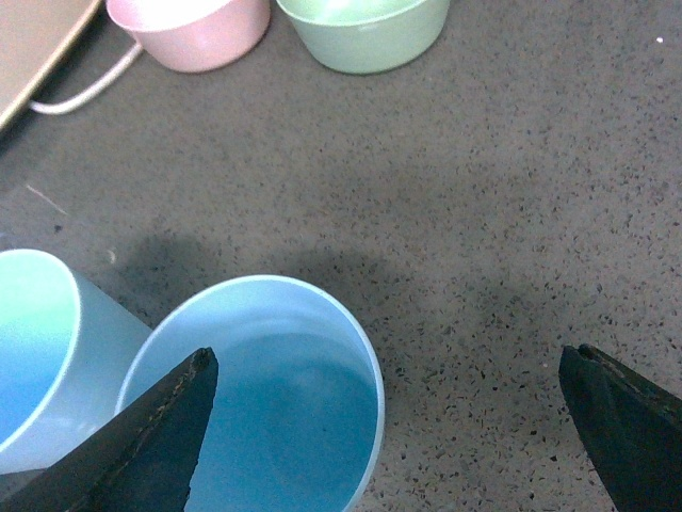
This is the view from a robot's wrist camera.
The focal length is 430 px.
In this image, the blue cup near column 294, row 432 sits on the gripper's left.
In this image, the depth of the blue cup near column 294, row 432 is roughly 18.9 cm.
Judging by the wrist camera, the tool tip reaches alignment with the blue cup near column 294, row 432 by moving down.
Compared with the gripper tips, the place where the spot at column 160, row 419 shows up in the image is lower.
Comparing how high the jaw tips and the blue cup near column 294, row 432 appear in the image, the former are higher.
